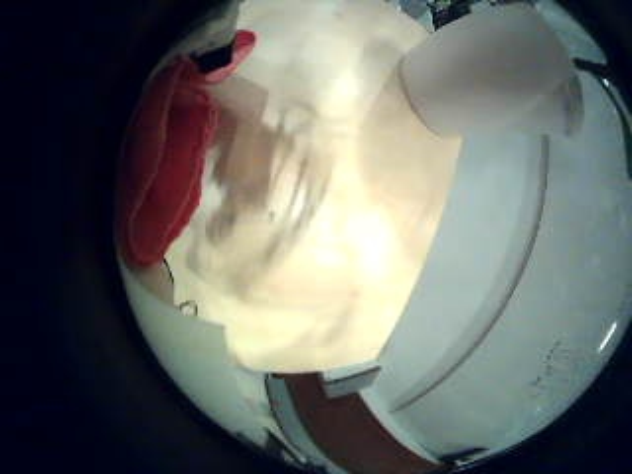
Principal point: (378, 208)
Q1. Check whether the distance from the camera to the surface at [439, 111] is below 0.1 m.
Options: Yes | No
A1. No

Q2. Need depth of the surface at [392, 186] from the camera.
Options: 0.20 m | 1.10 m | 0.35 m | 0.62 m
A2. 0.20 m

Q3. Report the point-to-point distance between the surface at [251, 198] and the surface at [427, 143].
Options: 0.24 m | 0.40 m | 0.15 m | 0.67 m
A3. 0.24 m

Q4. depth from camera for the surface at [251, 198]
Options: 0.53 m | 0.12 m | 1.13 m | 0.25 m
A4. 0.12 m

Q5. Depth of the surface at [427, 143] from the viewer?
Options: 0.40 m | 0.21 m
A5. 0.21 m

Q6. Can you measure the surface at [386, 241] to the surface at [439, 111]?
Options: 0.11 m | 0.34 m | 0.19 m | 0.06 m
A6. 0.19 m

Q7. Which is farther out, the surface at [386, 241] or the surface at [295, 133]?
Options: the surface at [386, 241] | the surface at [295, 133]
A7. the surface at [386, 241]

